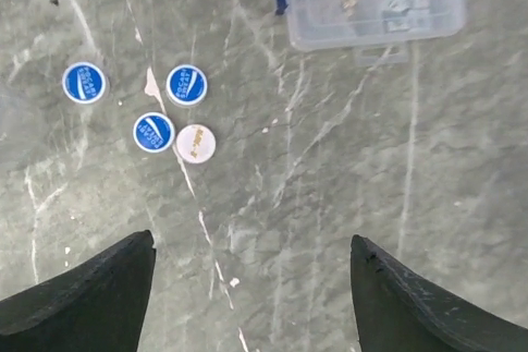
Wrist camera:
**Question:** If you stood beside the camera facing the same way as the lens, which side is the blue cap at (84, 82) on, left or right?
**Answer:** left

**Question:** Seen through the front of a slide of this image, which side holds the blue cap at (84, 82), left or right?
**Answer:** left

